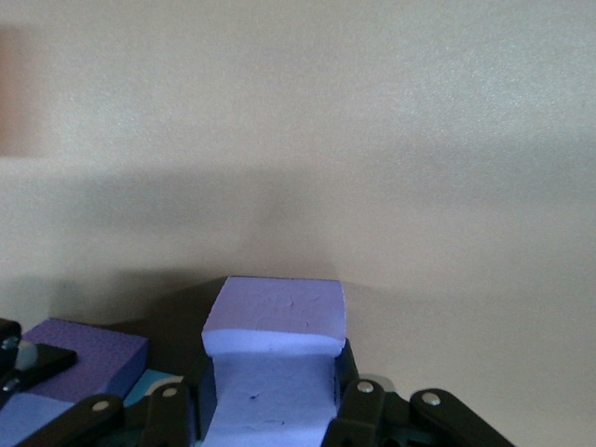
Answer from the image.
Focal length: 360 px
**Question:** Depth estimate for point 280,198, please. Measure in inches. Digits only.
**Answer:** 7.2

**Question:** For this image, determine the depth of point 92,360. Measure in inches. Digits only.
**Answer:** 6.9

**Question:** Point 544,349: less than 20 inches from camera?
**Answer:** yes

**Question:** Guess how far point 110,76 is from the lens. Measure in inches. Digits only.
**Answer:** 6.9

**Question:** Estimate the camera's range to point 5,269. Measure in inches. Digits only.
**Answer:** 7.8

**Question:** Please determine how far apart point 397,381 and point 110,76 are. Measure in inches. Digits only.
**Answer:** 8.7

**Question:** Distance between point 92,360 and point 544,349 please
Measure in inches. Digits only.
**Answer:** 9.3

